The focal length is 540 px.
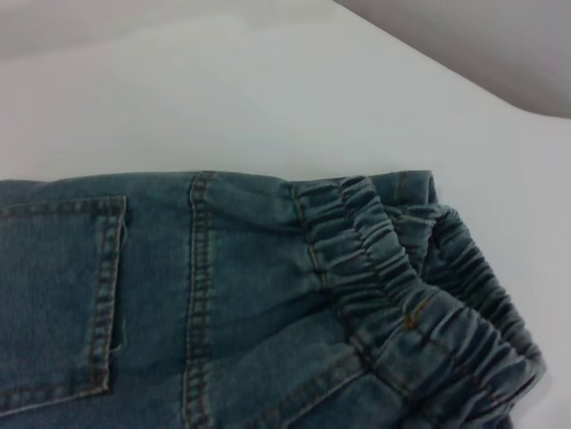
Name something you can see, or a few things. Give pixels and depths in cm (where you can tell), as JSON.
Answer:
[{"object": "pocket", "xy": [53, 296], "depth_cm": 26.4}, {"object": "gathered waist", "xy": [401, 278]}]

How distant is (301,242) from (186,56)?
0.193 m

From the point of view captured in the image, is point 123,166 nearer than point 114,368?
No

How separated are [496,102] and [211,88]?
194 mm

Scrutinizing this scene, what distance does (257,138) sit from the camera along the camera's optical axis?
0.354m

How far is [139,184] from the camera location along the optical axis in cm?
30.6

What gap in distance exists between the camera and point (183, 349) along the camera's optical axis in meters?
0.250

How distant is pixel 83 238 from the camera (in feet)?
0.935

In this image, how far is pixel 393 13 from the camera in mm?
412

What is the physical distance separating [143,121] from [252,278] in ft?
0.520

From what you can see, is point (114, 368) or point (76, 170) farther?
point (76, 170)

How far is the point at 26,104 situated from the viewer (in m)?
0.378

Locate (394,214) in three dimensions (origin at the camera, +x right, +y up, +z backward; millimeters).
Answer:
(55, 0, -287)

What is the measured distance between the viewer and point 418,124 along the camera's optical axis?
354 millimetres

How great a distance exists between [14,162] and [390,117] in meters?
0.246

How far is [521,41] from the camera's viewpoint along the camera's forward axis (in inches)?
13.77

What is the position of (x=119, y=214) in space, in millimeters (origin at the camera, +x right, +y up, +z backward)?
(-93, 0, -293)
